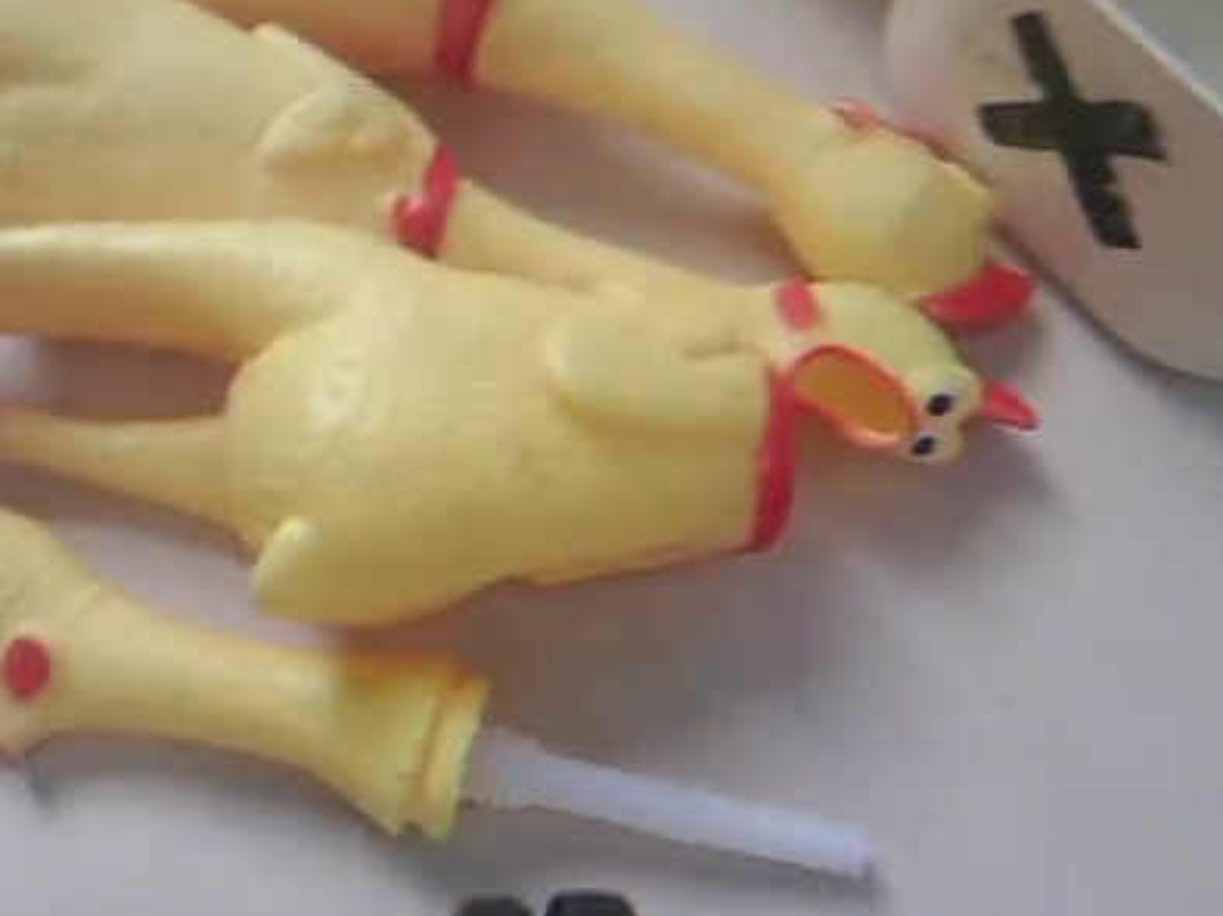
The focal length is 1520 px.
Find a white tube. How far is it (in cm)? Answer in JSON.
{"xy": [516, 774], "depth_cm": 35.6}
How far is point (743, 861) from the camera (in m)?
0.37
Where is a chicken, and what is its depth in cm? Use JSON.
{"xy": [439, 433], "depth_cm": 31.1}
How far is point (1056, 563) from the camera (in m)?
0.40
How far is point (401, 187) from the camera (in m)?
0.36
